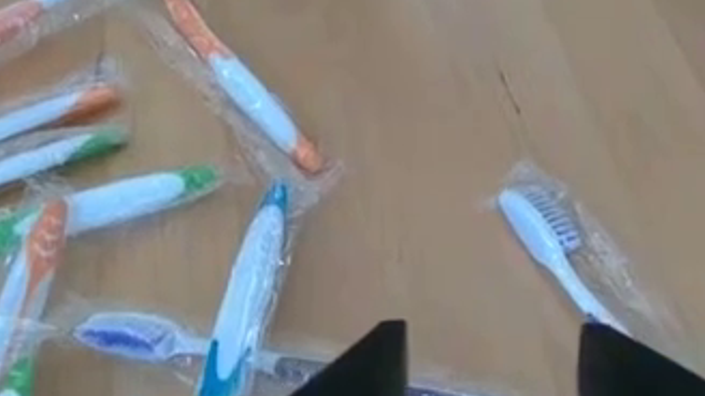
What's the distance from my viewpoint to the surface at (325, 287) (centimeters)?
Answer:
24.4 cm
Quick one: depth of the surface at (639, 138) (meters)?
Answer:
0.257 m
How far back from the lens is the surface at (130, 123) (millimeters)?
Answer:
294 mm
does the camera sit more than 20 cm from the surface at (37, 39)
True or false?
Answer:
true
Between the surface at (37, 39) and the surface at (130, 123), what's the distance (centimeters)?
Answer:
7.1 cm
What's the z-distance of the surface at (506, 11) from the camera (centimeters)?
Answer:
30.0 cm
